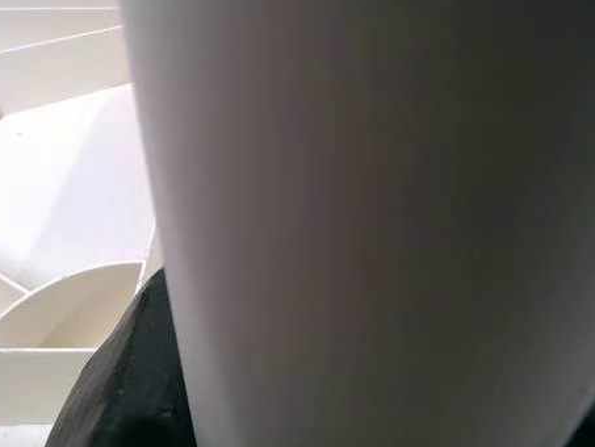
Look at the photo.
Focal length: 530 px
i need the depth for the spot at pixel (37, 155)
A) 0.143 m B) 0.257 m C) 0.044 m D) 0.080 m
B
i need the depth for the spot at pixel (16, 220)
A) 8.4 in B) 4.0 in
A
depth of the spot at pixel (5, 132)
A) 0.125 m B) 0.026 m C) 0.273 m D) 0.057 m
C
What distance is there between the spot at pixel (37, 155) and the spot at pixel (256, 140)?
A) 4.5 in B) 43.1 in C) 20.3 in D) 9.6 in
D
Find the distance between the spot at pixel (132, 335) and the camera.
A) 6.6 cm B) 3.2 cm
A
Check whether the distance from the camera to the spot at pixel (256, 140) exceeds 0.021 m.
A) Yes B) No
A
